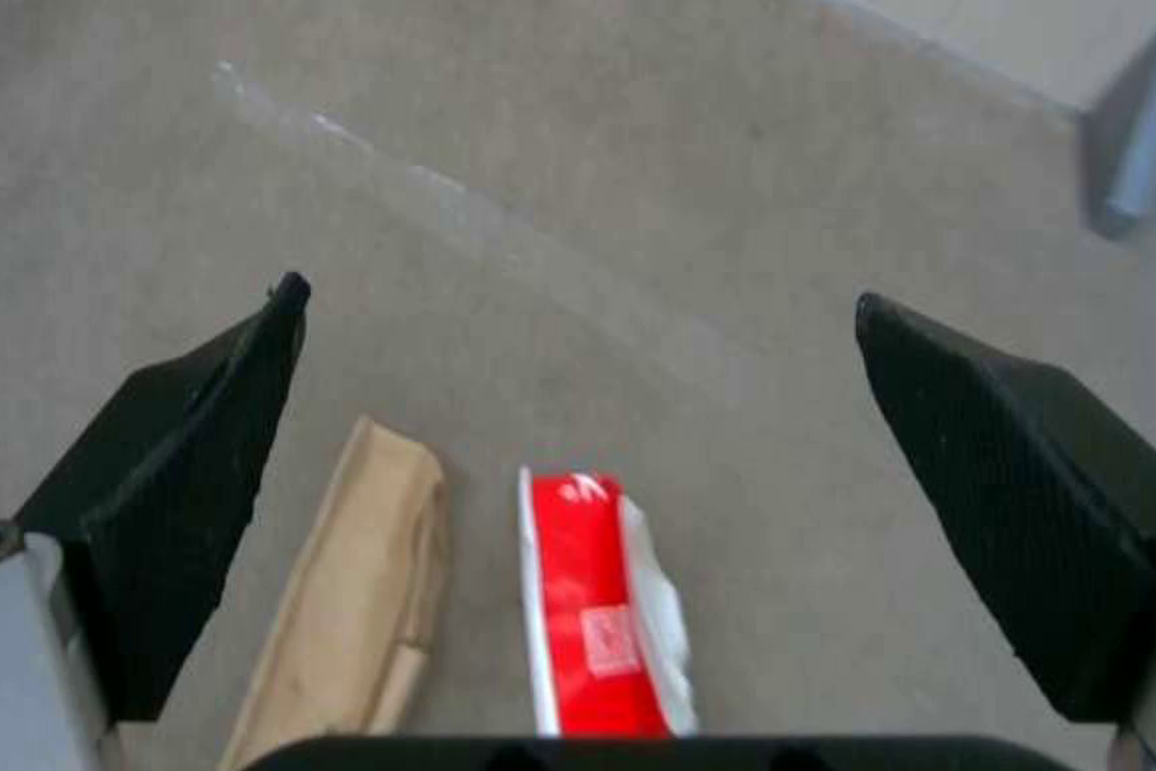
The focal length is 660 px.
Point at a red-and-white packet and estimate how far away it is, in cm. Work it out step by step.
Position in the image: (607, 634)
Edges: (524, 610), (676, 594)
Apparent size = sqrt((676 - 524)^2 + (610 - 594)^2) = 153 px
Physical size: about 9.5 cm
Depth = focal length * physical size / apparent size = 660 * 9.5 / 153 = 41.0 cm
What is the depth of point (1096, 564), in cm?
7.3
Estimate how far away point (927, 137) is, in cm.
68.1
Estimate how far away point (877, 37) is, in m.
0.743
